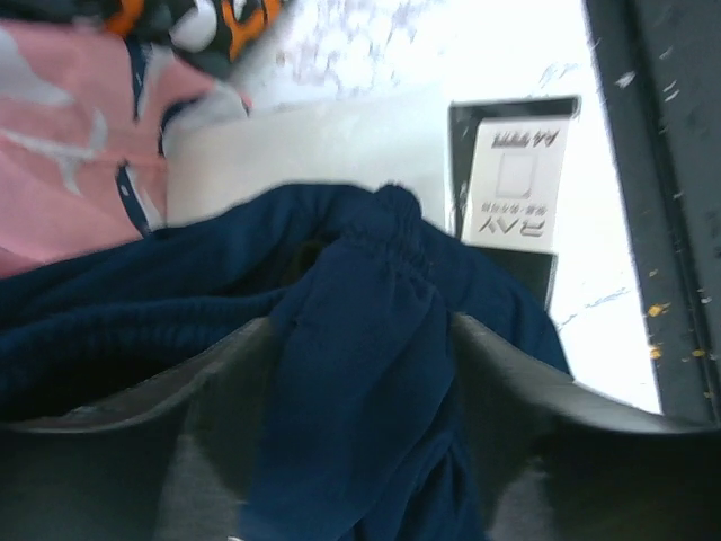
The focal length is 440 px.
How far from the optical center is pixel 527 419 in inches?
3.27

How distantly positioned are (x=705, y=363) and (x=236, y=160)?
33.3 cm

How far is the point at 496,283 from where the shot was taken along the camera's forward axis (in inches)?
9.65

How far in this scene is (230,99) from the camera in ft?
1.183

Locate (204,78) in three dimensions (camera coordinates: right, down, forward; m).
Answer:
(-0.126, -0.150, 0.339)

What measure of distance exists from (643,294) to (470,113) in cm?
15.5

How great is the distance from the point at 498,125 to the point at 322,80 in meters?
0.155

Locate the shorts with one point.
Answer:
(348, 338)

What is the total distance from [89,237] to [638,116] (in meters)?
0.328

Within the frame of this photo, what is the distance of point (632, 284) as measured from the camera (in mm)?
258

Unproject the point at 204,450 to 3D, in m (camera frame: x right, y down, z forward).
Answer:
(-0.033, 0.036, 0.089)

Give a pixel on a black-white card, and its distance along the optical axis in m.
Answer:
(512, 180), 0.273 m

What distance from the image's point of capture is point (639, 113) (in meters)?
0.263

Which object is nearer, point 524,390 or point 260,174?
point 524,390

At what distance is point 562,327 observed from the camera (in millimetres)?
271

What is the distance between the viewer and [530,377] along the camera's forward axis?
0.093 meters

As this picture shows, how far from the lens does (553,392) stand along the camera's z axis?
0.084 meters

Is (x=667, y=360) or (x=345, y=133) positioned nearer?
(x=667, y=360)
